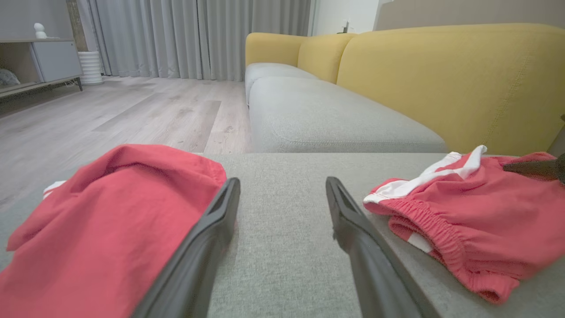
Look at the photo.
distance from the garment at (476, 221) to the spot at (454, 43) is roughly 80.4 centimetres
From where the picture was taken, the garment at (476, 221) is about 16.9 centimetres away.
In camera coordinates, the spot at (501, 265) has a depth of 15.4 centimetres.
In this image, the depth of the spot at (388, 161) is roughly 36.9 centimetres.
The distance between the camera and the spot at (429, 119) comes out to 76.4 centimetres.
